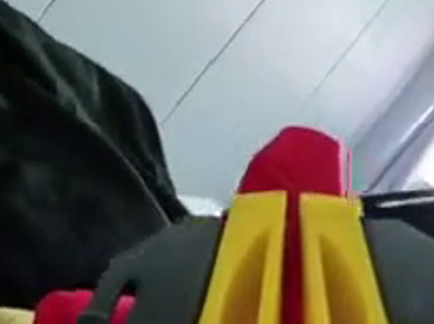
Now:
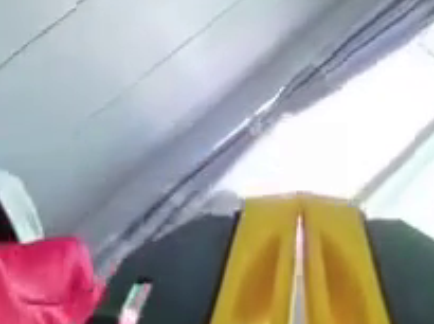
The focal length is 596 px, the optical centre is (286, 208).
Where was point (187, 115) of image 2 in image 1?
[372, 112]
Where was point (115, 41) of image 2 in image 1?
[285, 54]
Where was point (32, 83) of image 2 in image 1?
[214, 109]
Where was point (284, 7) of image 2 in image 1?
out of view
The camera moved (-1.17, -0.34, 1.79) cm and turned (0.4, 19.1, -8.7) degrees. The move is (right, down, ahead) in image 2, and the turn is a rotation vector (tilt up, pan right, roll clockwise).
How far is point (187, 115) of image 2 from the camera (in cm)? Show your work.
Match in image 1: (372, 112)
Lens distortion: small
With the camera's turn undone = (372, 112) rotated by (-0.4, -19.1, 8.7) degrees = (186, 115)
Shift in x = 186 − 187 = -1 px, too small to triangulate
Depth ≈ 387.7 cm
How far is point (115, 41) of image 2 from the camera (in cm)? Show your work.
Match in image 1: (285, 54)
Lens distortion: too large to triangulate
Depth ≈ 294.7 cm
